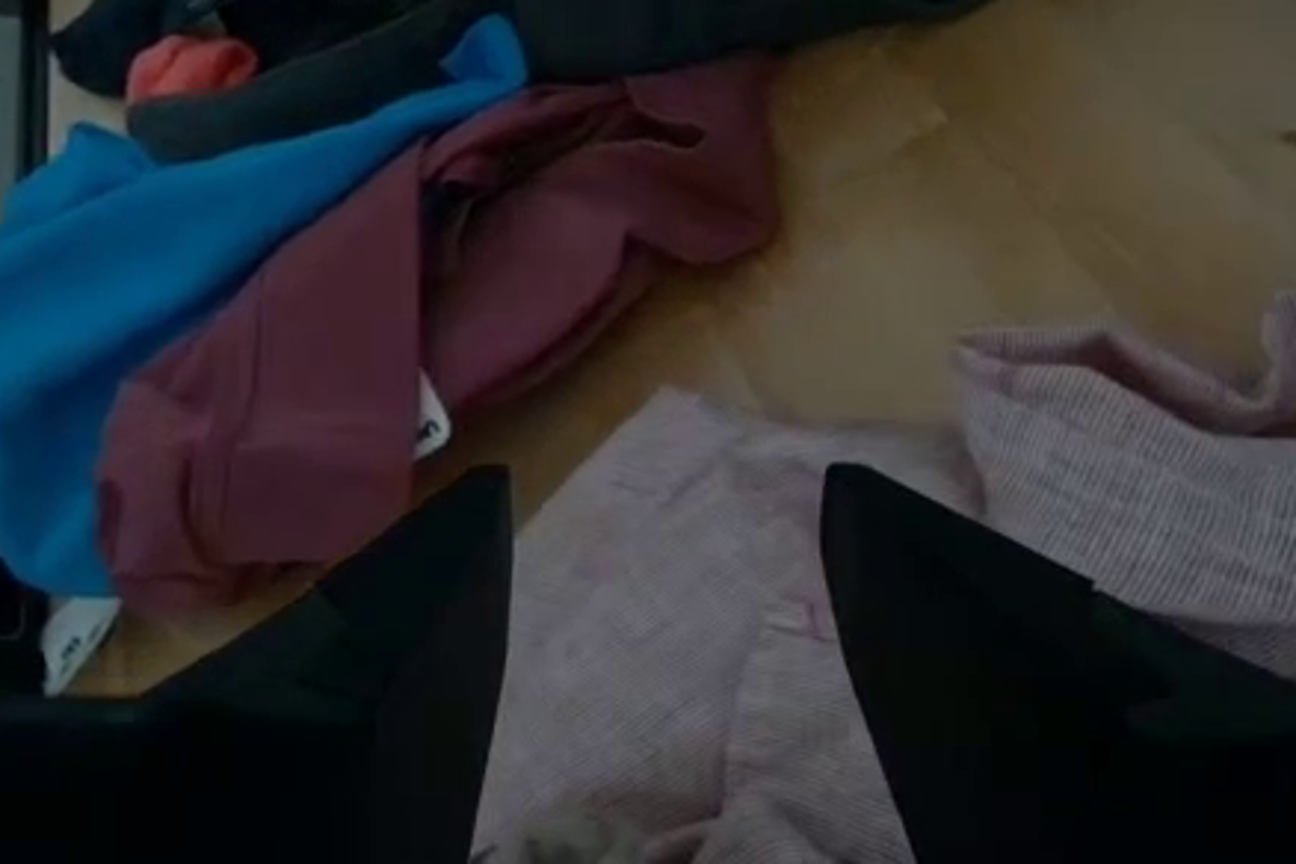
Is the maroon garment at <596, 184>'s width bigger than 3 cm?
Yes
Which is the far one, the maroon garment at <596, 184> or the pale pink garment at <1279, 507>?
maroon garment
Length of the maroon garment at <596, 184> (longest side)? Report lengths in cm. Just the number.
23.4
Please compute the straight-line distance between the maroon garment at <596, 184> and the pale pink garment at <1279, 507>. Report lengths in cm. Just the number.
17.6
